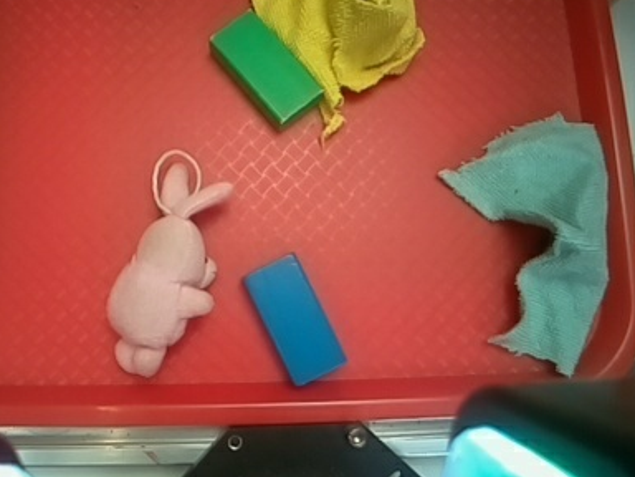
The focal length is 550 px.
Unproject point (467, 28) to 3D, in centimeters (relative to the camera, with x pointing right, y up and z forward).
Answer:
(8.4, 11.7, 31.3)

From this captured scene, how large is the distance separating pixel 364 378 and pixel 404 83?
15.8cm

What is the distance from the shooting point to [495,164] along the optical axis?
29.7 centimetres

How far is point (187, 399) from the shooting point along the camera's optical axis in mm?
256

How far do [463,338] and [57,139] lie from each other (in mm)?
237

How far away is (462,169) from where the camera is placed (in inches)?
11.74

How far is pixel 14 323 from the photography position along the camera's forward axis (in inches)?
10.18

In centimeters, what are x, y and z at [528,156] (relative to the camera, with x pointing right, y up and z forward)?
(11.0, 4.3, 29.6)

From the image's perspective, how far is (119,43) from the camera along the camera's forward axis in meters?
0.281

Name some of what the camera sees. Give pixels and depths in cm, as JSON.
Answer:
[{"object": "crumpled yellow cloth", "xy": [346, 9], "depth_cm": 26.2}, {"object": "blue block", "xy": [293, 318], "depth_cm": 26.8}, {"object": "pink bunny", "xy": [159, 289], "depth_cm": 24.4}, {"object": "green block", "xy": [268, 67], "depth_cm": 27.7}, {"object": "teal rag", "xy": [579, 227], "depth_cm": 28.2}]

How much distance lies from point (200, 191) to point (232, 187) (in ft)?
0.050

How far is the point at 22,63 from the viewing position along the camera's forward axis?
0.272 m

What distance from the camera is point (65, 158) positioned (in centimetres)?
27.1

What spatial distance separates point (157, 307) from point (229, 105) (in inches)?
4.47

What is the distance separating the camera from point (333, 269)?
286 mm
